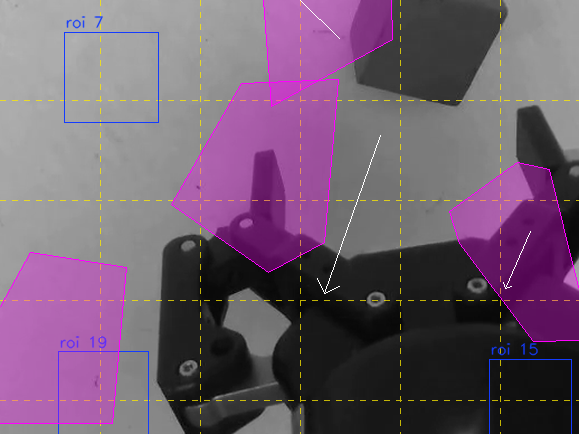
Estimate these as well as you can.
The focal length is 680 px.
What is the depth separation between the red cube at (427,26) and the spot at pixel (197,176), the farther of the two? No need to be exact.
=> approx. 5 inches
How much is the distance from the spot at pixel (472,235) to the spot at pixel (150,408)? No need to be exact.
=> approx. 12 inches
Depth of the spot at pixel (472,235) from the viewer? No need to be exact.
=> approx. 17 inches
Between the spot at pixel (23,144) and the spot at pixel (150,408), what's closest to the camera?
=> the spot at pixel (23,144)
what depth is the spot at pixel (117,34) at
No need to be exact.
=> approx. 13 inches
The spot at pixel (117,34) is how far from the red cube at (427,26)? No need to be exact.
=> approx. 6 inches
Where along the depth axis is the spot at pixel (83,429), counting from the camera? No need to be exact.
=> approx. 23 inches
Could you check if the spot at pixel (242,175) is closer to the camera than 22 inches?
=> yes
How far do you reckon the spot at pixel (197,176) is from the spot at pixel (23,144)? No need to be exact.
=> approx. 4 inches
